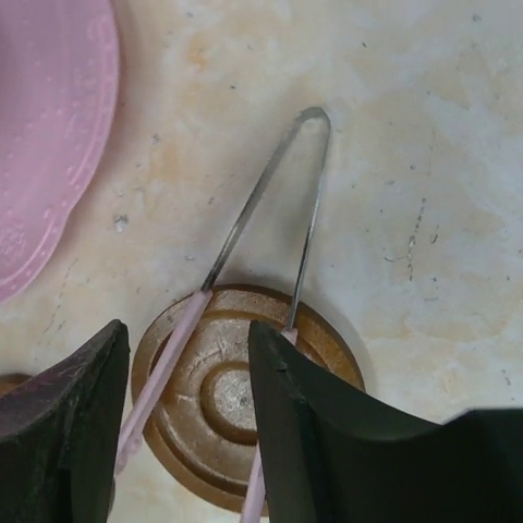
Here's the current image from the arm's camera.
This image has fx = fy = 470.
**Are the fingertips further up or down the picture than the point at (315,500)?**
up

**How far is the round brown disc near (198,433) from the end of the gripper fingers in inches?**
3.8 inches

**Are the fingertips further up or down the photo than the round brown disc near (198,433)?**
up

